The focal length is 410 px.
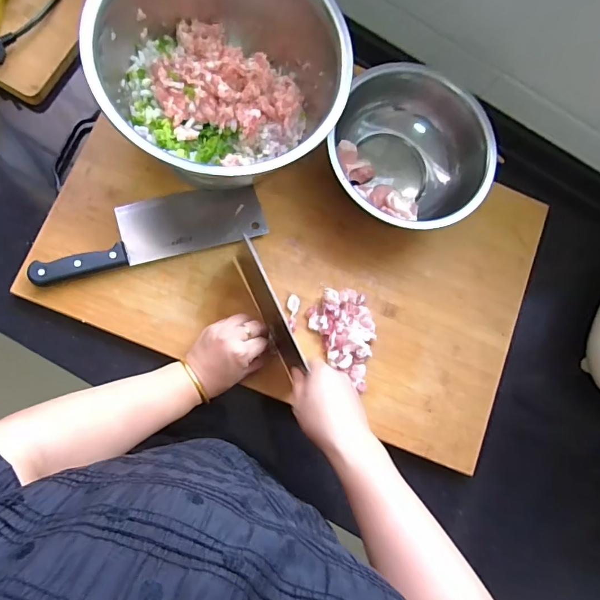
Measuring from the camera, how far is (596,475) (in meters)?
0.834

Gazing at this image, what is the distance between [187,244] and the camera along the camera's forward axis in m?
0.486

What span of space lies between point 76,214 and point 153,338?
0.589 ft

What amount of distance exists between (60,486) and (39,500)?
0.016 m

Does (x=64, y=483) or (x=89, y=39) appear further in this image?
(x=89, y=39)

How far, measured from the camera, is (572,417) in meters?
0.859

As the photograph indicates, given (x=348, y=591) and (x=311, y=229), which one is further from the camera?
(x=311, y=229)

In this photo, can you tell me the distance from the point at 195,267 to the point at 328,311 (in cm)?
17.2

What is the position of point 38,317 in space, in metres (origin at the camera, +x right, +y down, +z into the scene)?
(-0.314, 0.020, 0.444)

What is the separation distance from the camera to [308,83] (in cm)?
53.1

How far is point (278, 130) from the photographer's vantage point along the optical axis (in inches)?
20.19

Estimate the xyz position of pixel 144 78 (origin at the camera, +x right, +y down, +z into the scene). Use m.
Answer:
(-0.189, -0.262, 0.485)

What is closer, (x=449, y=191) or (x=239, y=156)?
(x=239, y=156)

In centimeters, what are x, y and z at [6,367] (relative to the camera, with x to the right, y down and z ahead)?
(-104.1, 23.7, 128.3)

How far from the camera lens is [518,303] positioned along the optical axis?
59.3 centimetres

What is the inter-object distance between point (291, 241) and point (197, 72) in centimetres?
22.2

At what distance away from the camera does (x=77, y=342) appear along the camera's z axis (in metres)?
0.449

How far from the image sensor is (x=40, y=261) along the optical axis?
439 mm

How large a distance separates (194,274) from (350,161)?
0.817 feet

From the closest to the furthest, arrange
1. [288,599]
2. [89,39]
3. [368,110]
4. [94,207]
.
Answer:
[288,599], [89,39], [94,207], [368,110]

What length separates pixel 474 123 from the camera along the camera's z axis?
532 millimetres

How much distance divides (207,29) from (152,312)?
1.180 feet

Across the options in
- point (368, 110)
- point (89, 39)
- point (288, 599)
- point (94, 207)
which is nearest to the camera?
point (288, 599)
